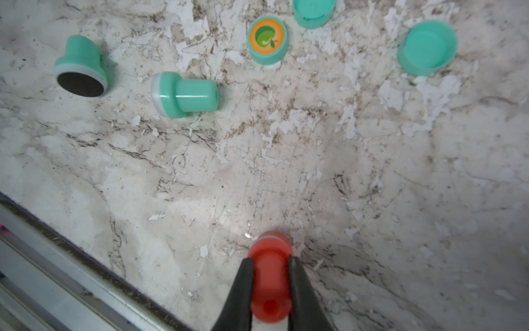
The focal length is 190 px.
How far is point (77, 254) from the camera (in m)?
0.14
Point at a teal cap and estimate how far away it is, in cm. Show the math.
Location: (428, 46)
Opposite edges: (414, 26), (439, 68)
Apparent span = sqrt((439 - 414)**2 + (68 - 26)**2) = 49 px
Actual span ~ 2.6 cm
Depth = focal length * actual span / apparent span = 190 * 2.6 / 49 = 10.1 cm
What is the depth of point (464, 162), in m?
0.10
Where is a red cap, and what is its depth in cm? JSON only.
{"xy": [270, 312], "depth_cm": 7.1}
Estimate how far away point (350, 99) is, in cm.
11.4
